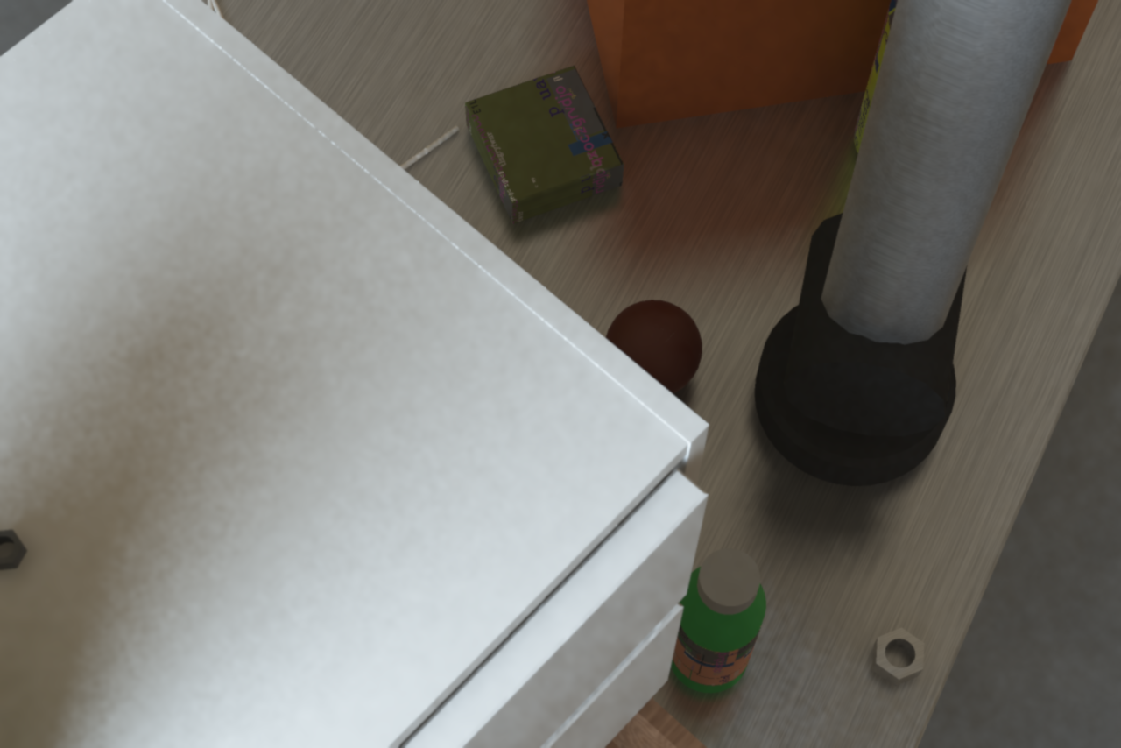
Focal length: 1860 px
Q1. distance camera the bottle at pixel (719, 622)
I need it in centimeters. Round it.
A1. About 93cm

Q2. how far is it the box at pixel (544, 144) to the ball at pixel (659, 341)
I need it in centimeters. Round it.
A2. About 16cm

Q3. Tell me how far into the scene the box at pixel (544, 144) sits, measured from the camera. I need it in centimeters. Round it.
A3. About 114cm

Q4. Is it the case that the ball at pixel (659, 341) is closer to the camera than pixel (170, 373)? Reply YES or NO.
A4. NO

Q5. What's the straight distance from pixel (399, 306) over to pixel (701, 624) (centimeters)? Round it.
A5. About 43cm

Q6. From pixel (817, 116), how far is the bottle at pixel (719, 622) (centimeters)? Round it.
A6. About 39cm

Q7. Estimate the distance from the camera to pixel (581, 158). I need it in centimeters. Round it.
A7. About 113cm

Q8. Which one is closer to the lens, pixel (399, 306) or pixel (817, 116), in this image?
A8. Pixel (399, 306)

